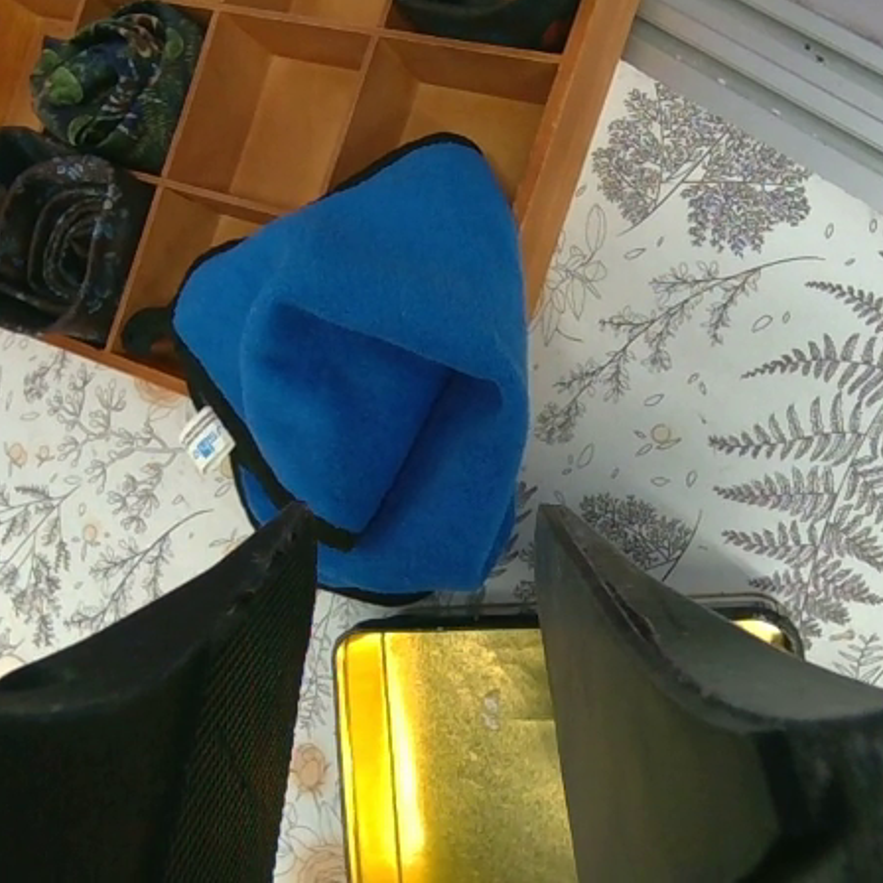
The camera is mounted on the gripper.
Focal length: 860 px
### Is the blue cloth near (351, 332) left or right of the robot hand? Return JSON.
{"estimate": "left"}

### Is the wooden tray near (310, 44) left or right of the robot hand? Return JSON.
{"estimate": "left"}

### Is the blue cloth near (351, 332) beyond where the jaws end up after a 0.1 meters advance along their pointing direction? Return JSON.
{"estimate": true}

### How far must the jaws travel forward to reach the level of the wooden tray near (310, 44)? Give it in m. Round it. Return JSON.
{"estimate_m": 0.30}

